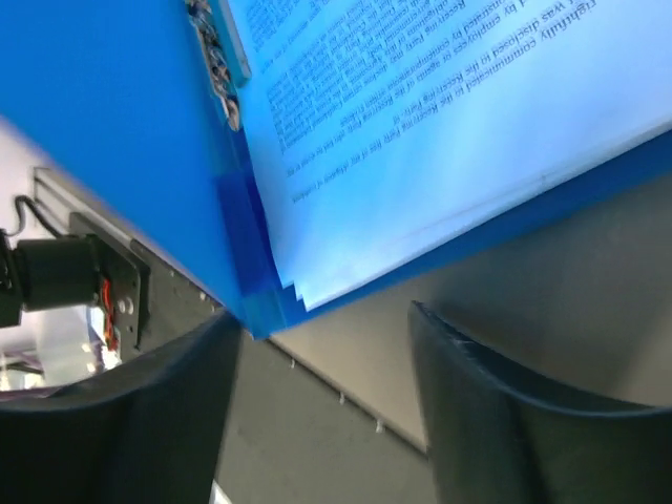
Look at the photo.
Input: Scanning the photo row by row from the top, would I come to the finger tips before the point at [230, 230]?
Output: No.
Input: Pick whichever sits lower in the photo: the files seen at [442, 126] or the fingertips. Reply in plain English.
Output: In the photo, the fingertips appear lower than the files seen at [442, 126].
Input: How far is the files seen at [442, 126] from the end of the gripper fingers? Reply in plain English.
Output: Measured at the fingertips, my distance to the files seen at [442, 126] is 0.076 meters.
